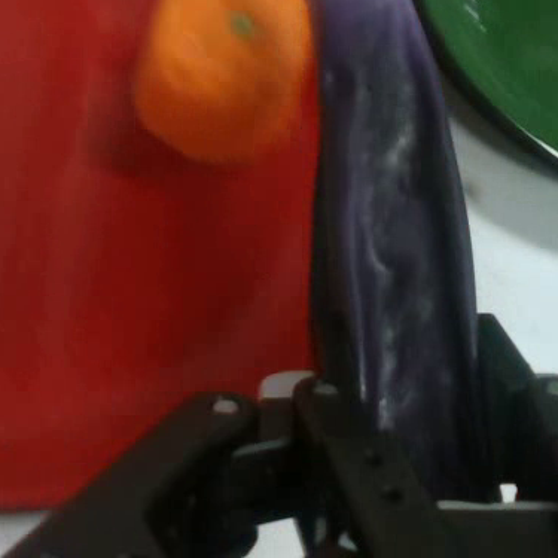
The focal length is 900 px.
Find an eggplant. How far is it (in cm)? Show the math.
Location: (392, 283)
Endpoints: (318, 185), (457, 171)
Size in the image = √((457 - 318)² + (185 - 171)²) = 140 px
Physical size ≈ 2.5 cm
Depth = focal length × physical size / size in the image = 900 × 2.5 / 140 = 16.1 cm
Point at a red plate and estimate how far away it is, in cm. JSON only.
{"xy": [70, 279], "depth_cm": 30.4}
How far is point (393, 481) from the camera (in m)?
0.10
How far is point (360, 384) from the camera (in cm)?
14.9
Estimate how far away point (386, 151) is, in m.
0.16
